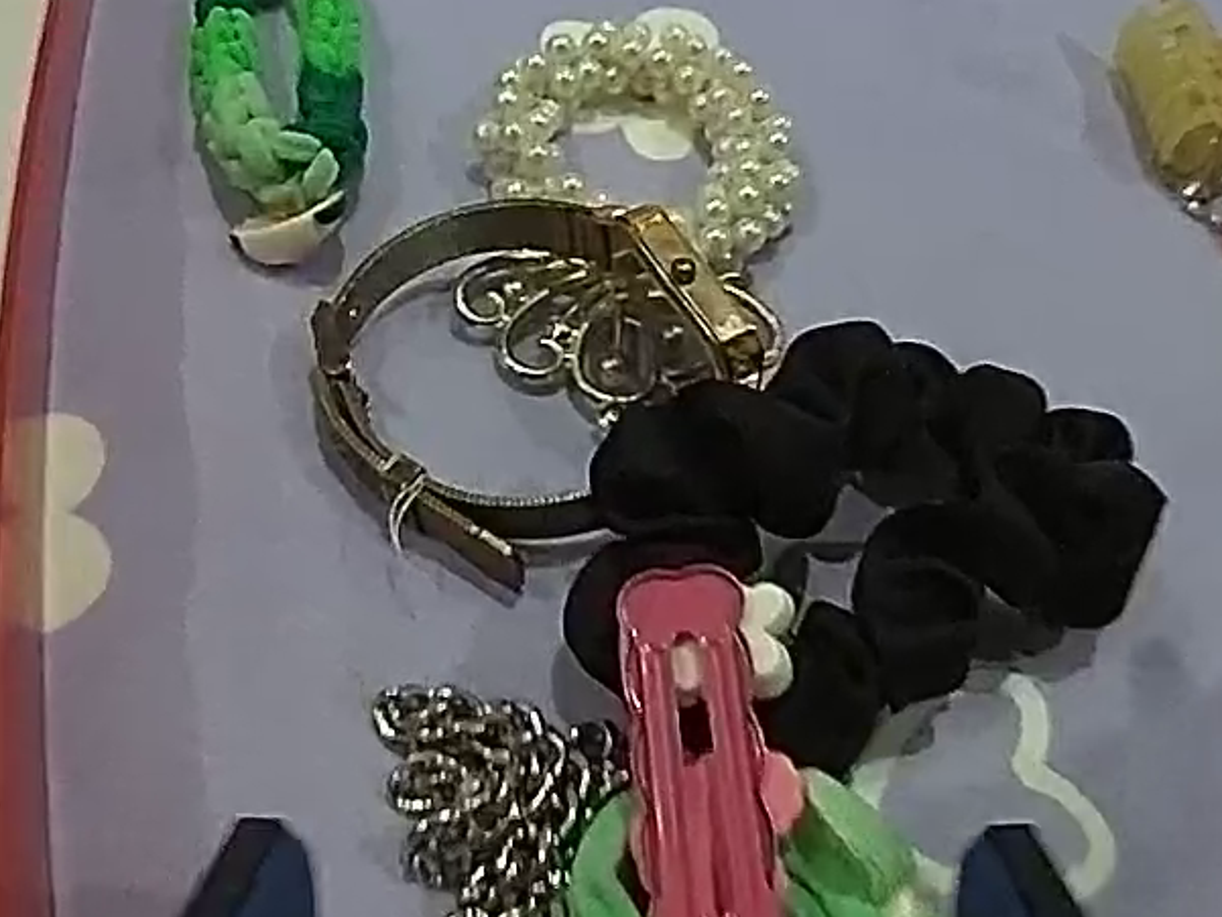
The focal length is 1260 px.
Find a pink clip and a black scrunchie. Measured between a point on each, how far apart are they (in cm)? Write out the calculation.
Pink clip: at (704, 816), depth: about 13.4 cm
Black scrunchie: at (895, 491), depth: about 16.5 cm
Gap in the image plane: about 4.5 cm
Depth gap = 16.5 - 13.4 = 3.1 cm
Distance = sqrt(gap in the image plane^2 + depth gap^2) = sqrt(4.5^2 + 3.1^2) = 5.5 cm
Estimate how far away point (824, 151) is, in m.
0.231
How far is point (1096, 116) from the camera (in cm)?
25.7
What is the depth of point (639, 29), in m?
0.229
